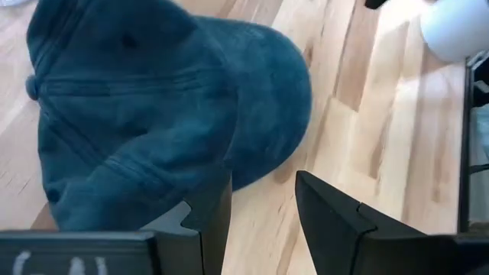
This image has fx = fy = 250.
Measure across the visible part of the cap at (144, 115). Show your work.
Real span ≈ 19.0 cm
Endpoints: (40, 115), (309, 115)
Span in the image = 309 - 40 = 269 px
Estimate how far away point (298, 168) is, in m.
0.233
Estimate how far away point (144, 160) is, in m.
0.141
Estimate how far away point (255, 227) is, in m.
0.205
